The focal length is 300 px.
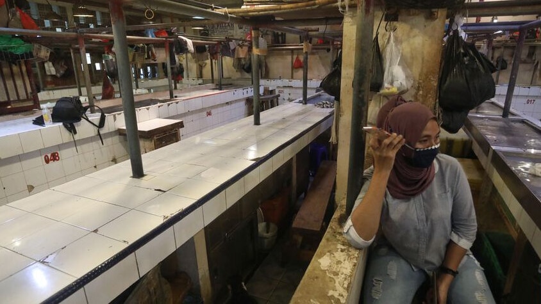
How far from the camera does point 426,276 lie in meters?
2.14

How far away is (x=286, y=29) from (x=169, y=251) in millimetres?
3920

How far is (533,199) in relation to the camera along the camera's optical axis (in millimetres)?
2088

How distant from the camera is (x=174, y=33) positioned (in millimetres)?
7539

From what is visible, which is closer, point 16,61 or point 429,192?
point 429,192

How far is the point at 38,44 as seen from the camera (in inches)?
214

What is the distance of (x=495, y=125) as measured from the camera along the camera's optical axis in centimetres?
411

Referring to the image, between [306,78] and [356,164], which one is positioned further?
[306,78]

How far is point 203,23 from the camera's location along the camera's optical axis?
4566mm

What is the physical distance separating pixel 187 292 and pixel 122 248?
1.38 meters

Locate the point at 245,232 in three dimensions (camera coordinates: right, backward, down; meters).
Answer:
(-0.32, -4.01, 1.06)

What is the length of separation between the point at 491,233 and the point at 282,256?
2471 mm

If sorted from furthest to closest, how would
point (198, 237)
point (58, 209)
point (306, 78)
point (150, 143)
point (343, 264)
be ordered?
1. point (306, 78)
2. point (150, 143)
3. point (198, 237)
4. point (58, 209)
5. point (343, 264)

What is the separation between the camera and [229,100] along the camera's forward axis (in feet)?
29.4

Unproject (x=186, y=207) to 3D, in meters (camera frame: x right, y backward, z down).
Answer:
(-0.65, -2.37, 0.43)

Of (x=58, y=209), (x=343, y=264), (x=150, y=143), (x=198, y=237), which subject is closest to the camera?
(x=343, y=264)

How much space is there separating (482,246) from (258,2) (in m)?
3.39

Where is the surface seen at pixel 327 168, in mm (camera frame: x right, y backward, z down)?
(961, -5105, 279)

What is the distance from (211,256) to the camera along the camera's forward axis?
3.21m

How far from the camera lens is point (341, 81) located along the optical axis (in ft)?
9.43

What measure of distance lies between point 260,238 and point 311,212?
1091 millimetres

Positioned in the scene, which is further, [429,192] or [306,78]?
[306,78]

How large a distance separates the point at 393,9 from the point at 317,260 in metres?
2.09
